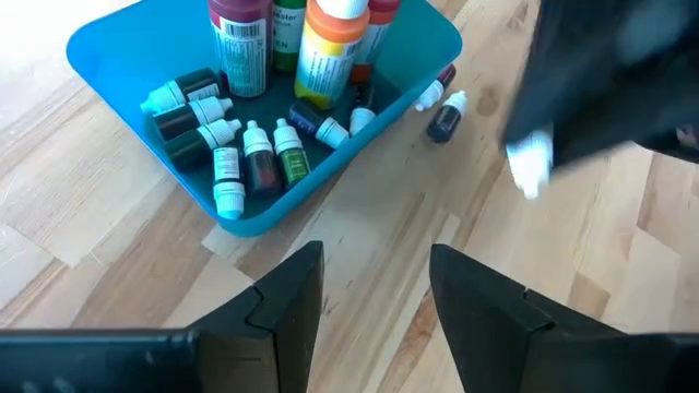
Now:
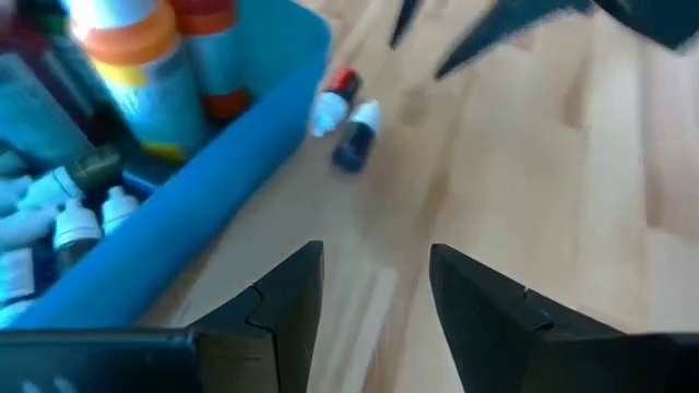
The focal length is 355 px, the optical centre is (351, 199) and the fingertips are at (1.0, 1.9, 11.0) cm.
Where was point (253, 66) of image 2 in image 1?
[388, 47]
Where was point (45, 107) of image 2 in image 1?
[259, 55]
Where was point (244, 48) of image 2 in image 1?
[389, 36]
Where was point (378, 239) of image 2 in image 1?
[450, 193]
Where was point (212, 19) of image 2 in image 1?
[386, 15]
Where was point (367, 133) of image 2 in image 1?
[456, 116]
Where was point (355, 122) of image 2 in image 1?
[449, 106]
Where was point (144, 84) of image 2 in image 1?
[337, 55]
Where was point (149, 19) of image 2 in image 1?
[360, 15]
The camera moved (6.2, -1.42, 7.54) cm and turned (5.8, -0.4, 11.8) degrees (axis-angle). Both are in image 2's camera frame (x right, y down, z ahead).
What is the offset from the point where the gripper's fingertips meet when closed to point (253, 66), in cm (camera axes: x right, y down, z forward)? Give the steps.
Same point in image 1: (388, 47)
Lens distortion: small
Corrected for the turn = (388, 47) rotated by (-5.8, 0.4, -11.8) degrees = (362, 83)
Parallax in x = 362 − 253 = 109 px
Pixels from centre = 362 − 351 = 11 px
Depth = (focal length × move right − pixels from centre × move ahead) ÷ parallax = (355 × 6.2 − 11 × 7.54) ÷ 109 = (2201 − 82.94) ÷ 109 = 2118.06 ÷ 109 = 19.4 cm
Right of the camera = (x − centre x) × depth ÷ focal length = (253 − 351) × 19.4 ÷ 355 = -5.4 cm
Down from the camera = (y − centre y) × depth ÷ focal length = (66 − 199) × 19.4 ÷ 355 = -7.3 cm
From the fingertips = (right, down, depth) − fingertips = (-5.4, -7.3, 19.4) − (1.0, 1.9, 11.0) = (-6.4, -9.2, 8.4) cm
Is that point where the fingertips would close? no
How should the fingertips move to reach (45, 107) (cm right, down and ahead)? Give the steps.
Same point in image 1: (259, 55)
Lens distortion: small
Corrected for the turn = (259, 55) rotated by (-5.8, 0.4, -11.8) degrees = (242, 116)
Parallax in x = 242 − 45 = 197 px
Pixels from centre = 242 − 351 = -109 px
Depth = (focal length × move right − pixels from centre × move ahead) ÷ parallax = (355 × 6.2 − (-109) × 7.54) ÷ 197 = (2201 − (-821.86)) ÷ 197 = 3022.86 ÷ 197 = 15.3 cm
Right of the camera ≈ -13.4 cm
Down from the camera ≈ -4.0 cm
From the fingertips = (right, down, depth) − fingertips = (-13.4, -4.0, 15.3) − (1.0, 1.9, 11.0) = (-14.4, -5.9, 4.3) cm
Is that point where the fingertips would close? no
